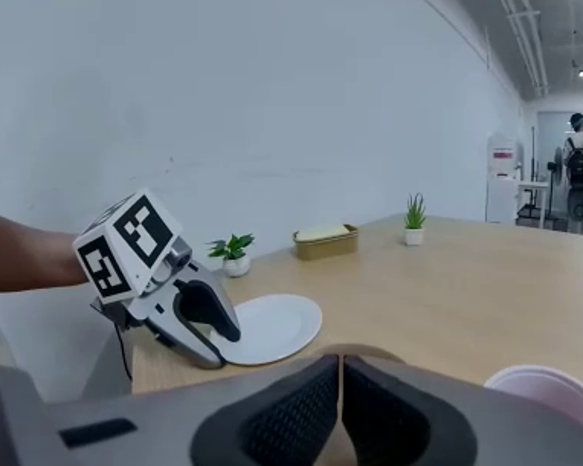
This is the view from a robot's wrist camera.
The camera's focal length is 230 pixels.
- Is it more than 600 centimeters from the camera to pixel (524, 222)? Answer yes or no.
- No.
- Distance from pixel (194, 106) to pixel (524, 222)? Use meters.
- 4.367 meters.
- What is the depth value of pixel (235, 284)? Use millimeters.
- 490 millimeters.
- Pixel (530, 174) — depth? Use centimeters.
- 283.3 centimeters.
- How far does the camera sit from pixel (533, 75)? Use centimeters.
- 224.6 centimeters.
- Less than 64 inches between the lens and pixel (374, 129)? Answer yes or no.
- Yes.
